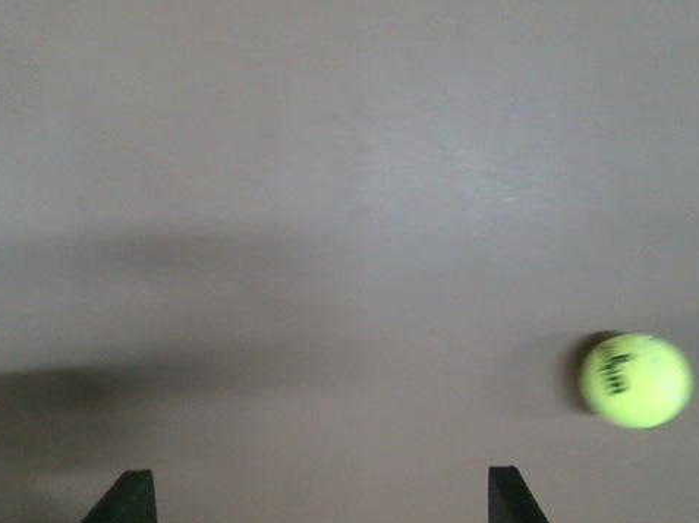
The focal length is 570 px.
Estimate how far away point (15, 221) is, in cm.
39.0
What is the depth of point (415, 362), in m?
0.429
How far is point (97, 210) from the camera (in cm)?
39.4
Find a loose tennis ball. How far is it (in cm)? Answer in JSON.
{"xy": [635, 380], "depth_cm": 38.7}
